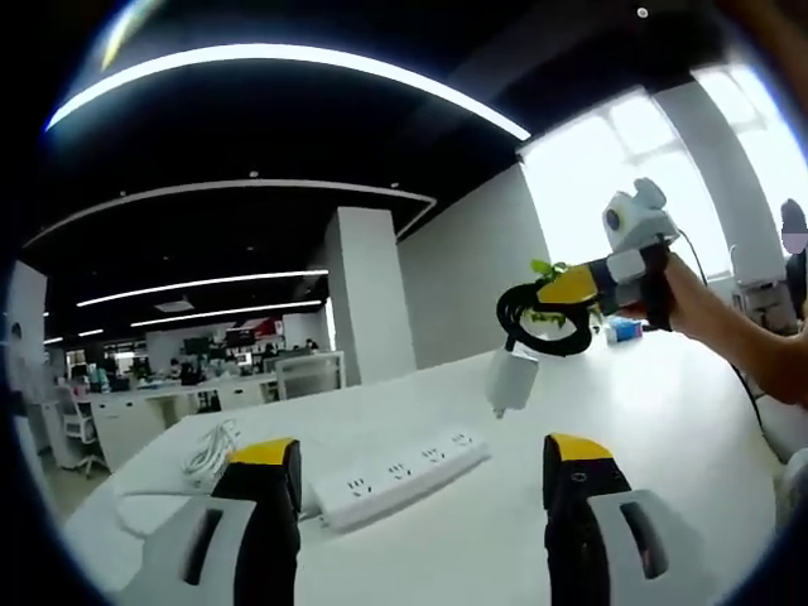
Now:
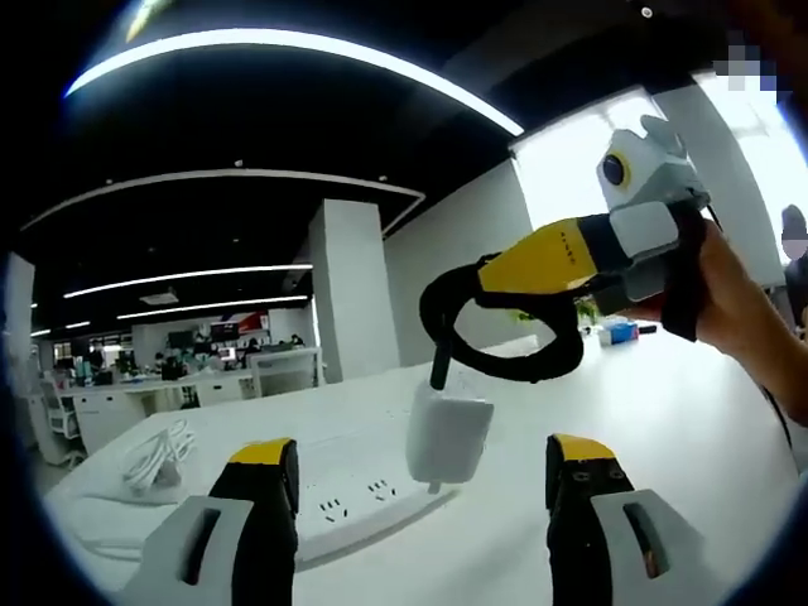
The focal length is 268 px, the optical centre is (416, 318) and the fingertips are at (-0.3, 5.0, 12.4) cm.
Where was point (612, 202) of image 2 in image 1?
[612, 242]
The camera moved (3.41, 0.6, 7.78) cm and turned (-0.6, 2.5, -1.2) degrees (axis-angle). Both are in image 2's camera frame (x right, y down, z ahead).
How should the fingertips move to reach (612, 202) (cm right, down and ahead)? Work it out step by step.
In image 1: (612, 242)
Lens distortion: too large to triangulate
Depth ≈ 13.3 cm
Right of the camera ≈ 13.3 cm
Down from the camera ≈ -7.9 cm
Offset = (right, down, depth) − fingertips = (13.3, -7.9, 13.3) − (-0.3, 5.0, 12.4) = (13.6, -12.9, 0.9) cm
Is that point where the fingertips would close? no
